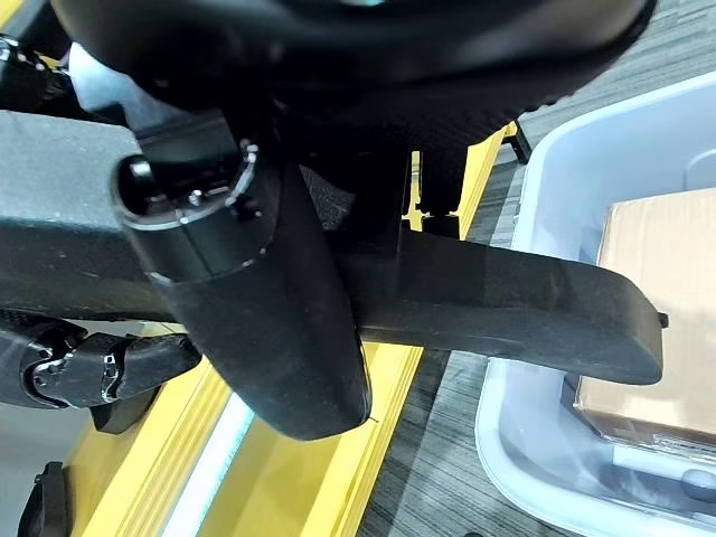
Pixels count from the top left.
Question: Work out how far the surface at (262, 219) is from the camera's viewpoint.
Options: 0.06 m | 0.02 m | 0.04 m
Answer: 0.06 m

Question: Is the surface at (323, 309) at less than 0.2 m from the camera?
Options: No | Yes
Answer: Yes

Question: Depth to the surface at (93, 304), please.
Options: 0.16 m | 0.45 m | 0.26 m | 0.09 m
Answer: 0.09 m

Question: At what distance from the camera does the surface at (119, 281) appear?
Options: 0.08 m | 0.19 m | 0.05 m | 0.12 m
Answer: 0.08 m

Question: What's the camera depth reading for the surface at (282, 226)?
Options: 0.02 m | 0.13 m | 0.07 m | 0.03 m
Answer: 0.07 m

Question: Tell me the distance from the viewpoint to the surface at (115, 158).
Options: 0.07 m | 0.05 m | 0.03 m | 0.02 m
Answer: 0.07 m

